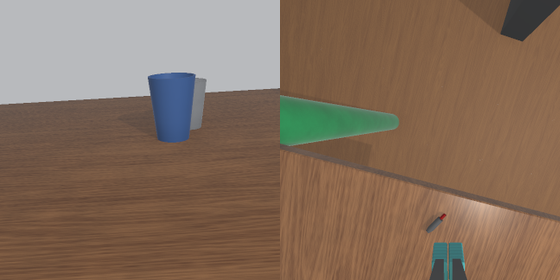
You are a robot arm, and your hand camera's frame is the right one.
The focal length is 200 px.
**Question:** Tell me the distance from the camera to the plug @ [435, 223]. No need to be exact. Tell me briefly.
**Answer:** The camera is separated from the plug @ [435, 223] by 316 millimeters.

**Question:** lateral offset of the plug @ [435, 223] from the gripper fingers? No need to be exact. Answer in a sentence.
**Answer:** The left/right gap between the gripper fingers and the plug @ [435, 223] measures 19 millimeters to the left.

